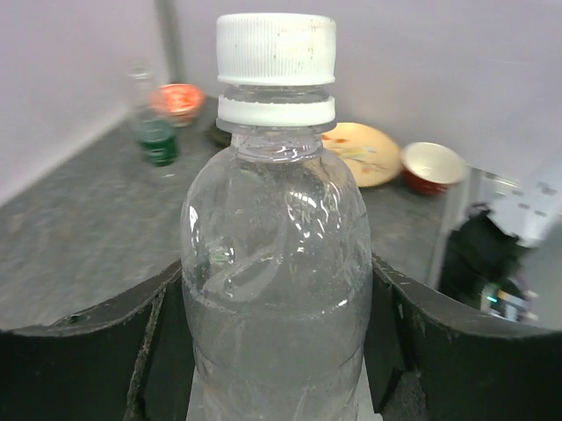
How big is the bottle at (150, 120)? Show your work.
Actual span ≈ 16.8 cm
Opposite edges: (131, 63), (165, 165)
Span in the image = √((165 − 131)² + (165 − 63)²) = 108 px
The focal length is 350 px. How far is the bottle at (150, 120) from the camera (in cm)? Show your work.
Depth = focal length × actual span / span in the image = 350 × 16.8 / 108 = 54.4 cm
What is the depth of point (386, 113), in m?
0.742
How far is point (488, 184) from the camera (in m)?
0.709
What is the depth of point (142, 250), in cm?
54.9
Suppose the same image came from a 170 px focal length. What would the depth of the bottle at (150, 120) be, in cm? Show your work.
Depth = focal length × actual span / span in the image = 170 × 16.8 / 108 = 26.4 cm
